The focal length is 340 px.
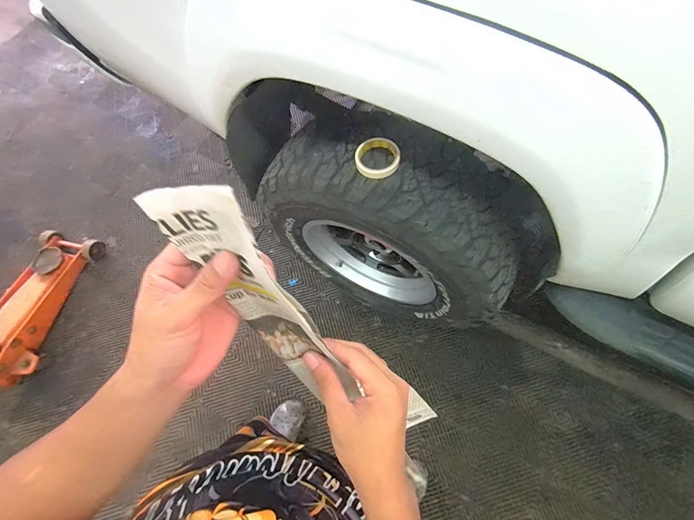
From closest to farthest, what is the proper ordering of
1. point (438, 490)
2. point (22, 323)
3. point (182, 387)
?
point (182, 387) < point (438, 490) < point (22, 323)

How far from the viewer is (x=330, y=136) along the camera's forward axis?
2.576 feet

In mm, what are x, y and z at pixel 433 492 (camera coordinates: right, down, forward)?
(292, 779, 1145)

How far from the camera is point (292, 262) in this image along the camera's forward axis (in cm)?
150.3

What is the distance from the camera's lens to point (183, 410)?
125.4 cm

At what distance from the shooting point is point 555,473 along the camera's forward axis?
1.09 meters

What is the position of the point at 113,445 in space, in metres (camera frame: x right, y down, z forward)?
(-0.188, 0.149, 0.275)

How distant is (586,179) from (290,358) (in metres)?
0.48

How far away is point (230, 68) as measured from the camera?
0.65 meters

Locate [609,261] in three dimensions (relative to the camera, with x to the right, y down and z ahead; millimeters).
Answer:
(482, 3, 627)

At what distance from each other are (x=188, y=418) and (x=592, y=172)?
4.580 ft

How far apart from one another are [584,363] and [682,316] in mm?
602

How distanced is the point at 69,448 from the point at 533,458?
1290mm

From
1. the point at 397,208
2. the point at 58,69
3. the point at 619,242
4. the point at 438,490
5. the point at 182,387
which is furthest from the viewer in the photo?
the point at 58,69

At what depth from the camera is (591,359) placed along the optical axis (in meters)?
1.26

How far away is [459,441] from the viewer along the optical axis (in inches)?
46.73

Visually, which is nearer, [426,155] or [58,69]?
[426,155]

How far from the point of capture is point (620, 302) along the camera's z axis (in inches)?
33.50

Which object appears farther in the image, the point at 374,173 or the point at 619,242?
the point at 374,173

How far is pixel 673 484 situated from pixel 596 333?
0.69 m

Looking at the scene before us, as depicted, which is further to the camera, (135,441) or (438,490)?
(438,490)

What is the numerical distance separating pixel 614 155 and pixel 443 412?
40.73 inches

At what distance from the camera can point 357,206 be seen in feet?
2.52
